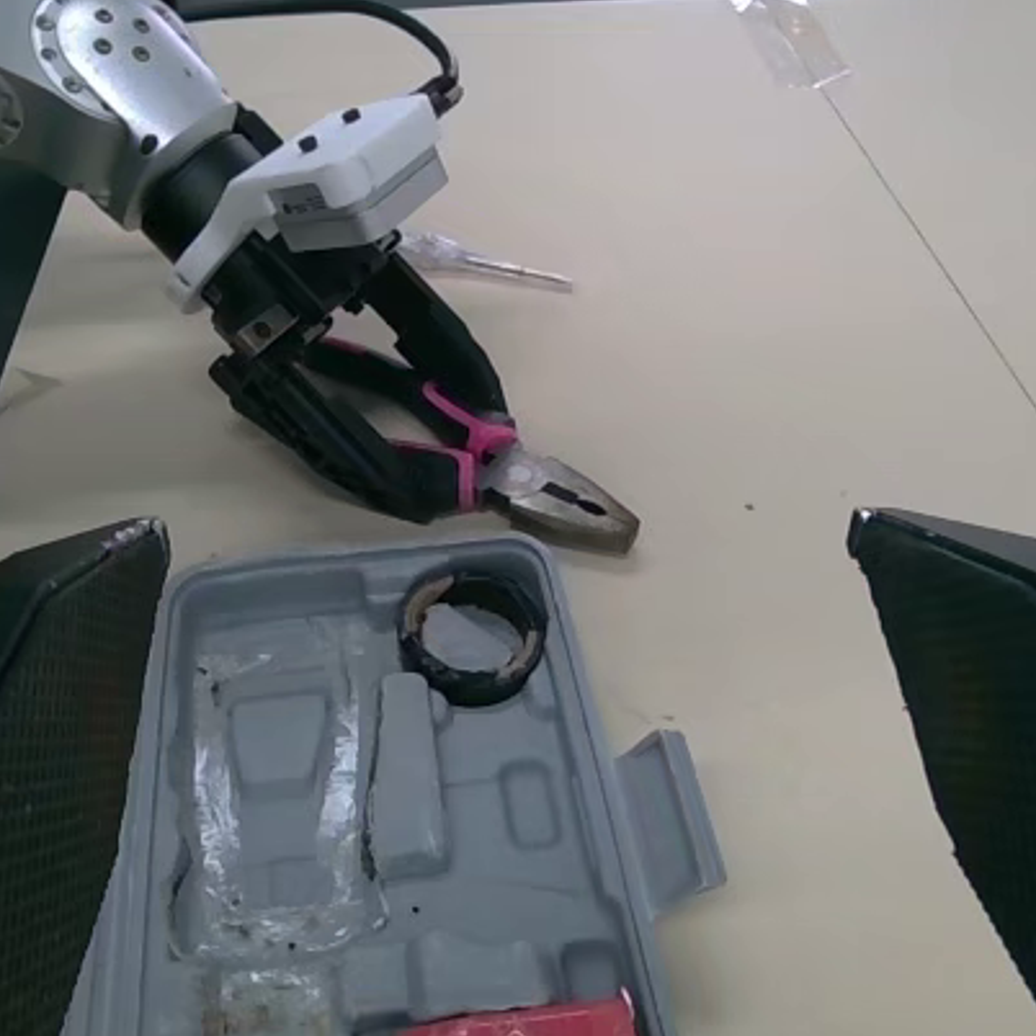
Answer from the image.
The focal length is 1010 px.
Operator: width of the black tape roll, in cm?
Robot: 4.5 centimeters
